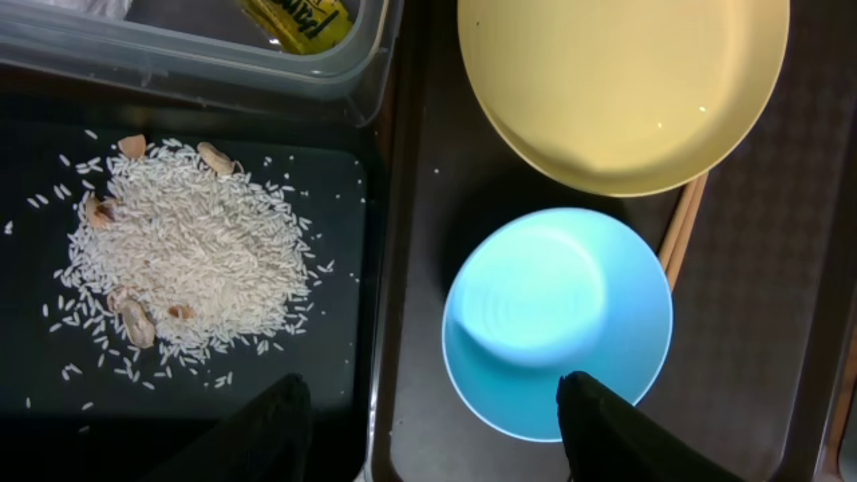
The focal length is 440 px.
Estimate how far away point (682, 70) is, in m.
0.252
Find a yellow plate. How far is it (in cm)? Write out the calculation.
Location: (623, 85)
Opposite edges: (477, 97), (769, 97)
Apparent size = 769 - 477 = 292 px
Actual size ≈ 16.4 cm
Depth = focal length * actual size / apparent size = 440 * 16.4 / 292 = 24.7 cm
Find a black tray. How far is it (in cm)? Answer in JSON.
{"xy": [143, 422], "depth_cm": 24.0}
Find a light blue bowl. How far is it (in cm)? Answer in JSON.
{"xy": [557, 309], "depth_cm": 26.1}
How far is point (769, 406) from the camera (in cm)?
28.9
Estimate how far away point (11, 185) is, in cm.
21.8
